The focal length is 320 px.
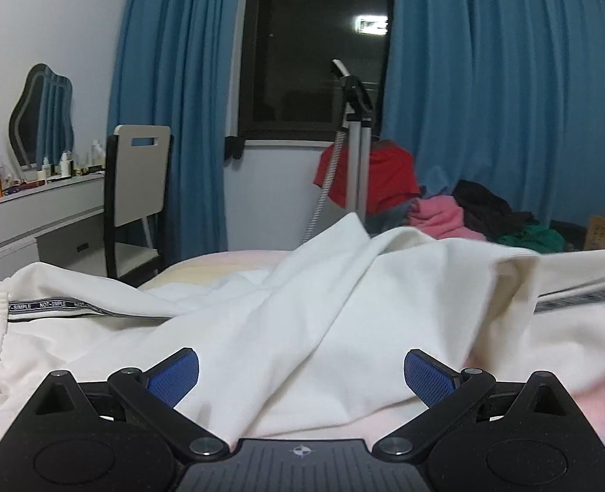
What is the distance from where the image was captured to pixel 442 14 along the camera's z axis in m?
1.282

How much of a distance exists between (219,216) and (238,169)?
0.293m

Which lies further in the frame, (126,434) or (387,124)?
(387,124)

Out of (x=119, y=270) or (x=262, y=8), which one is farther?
(x=262, y=8)

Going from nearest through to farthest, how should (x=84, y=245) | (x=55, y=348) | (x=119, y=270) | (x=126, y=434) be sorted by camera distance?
1. (x=126, y=434)
2. (x=55, y=348)
3. (x=119, y=270)
4. (x=84, y=245)

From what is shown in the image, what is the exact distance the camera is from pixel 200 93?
1.668 metres

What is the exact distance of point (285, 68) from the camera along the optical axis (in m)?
1.721

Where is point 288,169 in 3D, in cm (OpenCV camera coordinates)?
(-7.5, -42.0, 174.0)

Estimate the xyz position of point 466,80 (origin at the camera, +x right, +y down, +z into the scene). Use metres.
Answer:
(0.832, -0.862, 1.343)

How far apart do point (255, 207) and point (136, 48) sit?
1423 millimetres

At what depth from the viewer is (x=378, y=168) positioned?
1.323 metres

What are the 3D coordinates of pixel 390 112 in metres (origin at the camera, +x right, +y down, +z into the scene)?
(0.439, -0.681, 1.498)

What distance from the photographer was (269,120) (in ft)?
5.944

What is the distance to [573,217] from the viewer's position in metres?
1.338

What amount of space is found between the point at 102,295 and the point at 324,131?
1.611 meters

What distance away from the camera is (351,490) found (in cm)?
4.6

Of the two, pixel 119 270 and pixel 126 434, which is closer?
pixel 126 434

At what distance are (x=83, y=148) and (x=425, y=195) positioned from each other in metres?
2.058

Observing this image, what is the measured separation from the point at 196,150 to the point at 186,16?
3.072 ft

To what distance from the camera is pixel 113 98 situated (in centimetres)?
176.3

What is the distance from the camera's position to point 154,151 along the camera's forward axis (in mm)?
1182

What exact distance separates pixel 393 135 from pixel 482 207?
0.572m

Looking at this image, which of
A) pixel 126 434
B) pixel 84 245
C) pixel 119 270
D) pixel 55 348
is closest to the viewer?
pixel 126 434
